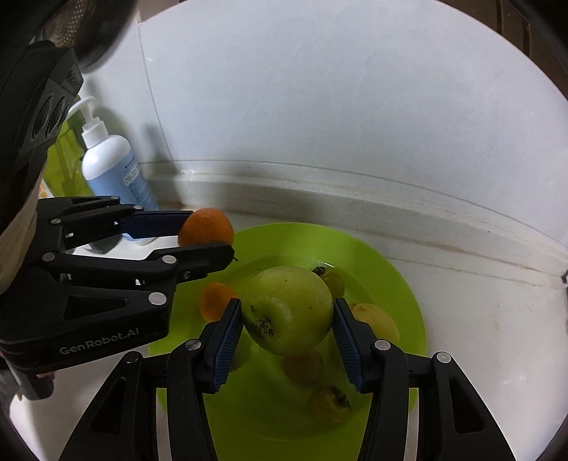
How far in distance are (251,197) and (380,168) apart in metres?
0.14

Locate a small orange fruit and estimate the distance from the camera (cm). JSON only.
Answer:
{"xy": [213, 301], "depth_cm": 15.1}

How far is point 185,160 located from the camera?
23.0 cm

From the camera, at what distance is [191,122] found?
18.7 centimetres

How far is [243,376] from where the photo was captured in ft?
0.46

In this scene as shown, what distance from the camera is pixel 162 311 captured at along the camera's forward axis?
0.07m

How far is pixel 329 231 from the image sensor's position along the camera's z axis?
20.6cm

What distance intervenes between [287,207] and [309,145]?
0.239 feet

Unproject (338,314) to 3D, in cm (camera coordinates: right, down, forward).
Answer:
(2.5, 3.4, 10.0)

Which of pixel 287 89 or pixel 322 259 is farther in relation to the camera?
pixel 322 259

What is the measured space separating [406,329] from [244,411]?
0.452ft

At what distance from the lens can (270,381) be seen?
0.14m

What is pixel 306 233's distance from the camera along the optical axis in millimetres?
207

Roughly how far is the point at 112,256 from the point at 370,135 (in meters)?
0.33

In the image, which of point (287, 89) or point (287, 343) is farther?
point (287, 89)

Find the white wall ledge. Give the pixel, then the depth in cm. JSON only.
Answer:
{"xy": [355, 202], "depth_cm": 20.6}

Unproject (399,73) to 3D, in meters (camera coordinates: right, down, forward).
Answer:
(0.085, -0.129, 0.111)

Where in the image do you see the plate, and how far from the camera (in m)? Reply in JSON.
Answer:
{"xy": [391, 270], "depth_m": 0.176}

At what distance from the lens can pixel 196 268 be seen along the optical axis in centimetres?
10.7

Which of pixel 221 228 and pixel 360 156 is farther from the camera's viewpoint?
pixel 360 156
